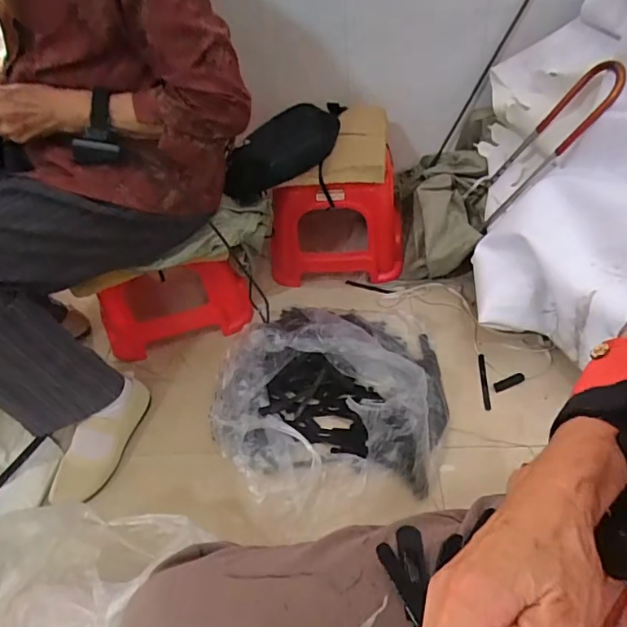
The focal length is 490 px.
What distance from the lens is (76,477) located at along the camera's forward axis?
2.734 feet

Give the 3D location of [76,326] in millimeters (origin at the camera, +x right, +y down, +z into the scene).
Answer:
(-539, 31, 1105)

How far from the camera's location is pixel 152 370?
102.5cm

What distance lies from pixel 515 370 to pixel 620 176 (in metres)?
0.405

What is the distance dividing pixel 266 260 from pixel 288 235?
112 mm

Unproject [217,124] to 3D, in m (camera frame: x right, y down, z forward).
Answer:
(-0.136, -0.268, 0.692)

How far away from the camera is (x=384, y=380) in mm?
884

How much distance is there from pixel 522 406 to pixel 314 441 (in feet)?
1.282

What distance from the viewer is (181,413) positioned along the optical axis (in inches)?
37.62

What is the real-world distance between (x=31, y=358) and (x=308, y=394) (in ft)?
1.571

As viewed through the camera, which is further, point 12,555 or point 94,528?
point 94,528

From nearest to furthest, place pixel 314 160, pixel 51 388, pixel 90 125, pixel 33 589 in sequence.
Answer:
pixel 33 589 < pixel 90 125 < pixel 51 388 < pixel 314 160

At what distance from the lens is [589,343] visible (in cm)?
86.5

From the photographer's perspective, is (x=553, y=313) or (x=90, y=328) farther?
(x=90, y=328)

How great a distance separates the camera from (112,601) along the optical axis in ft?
1.650

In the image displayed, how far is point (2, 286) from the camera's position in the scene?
66.6 cm

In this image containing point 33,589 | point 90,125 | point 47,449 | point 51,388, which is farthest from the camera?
point 47,449

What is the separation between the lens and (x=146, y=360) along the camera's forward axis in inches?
40.85

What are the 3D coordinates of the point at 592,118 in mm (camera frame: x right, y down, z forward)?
(547, -382, 953)

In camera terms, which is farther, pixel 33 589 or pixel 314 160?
pixel 314 160

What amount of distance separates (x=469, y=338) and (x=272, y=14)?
2.630 feet

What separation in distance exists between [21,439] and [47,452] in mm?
62

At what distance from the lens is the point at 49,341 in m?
0.739
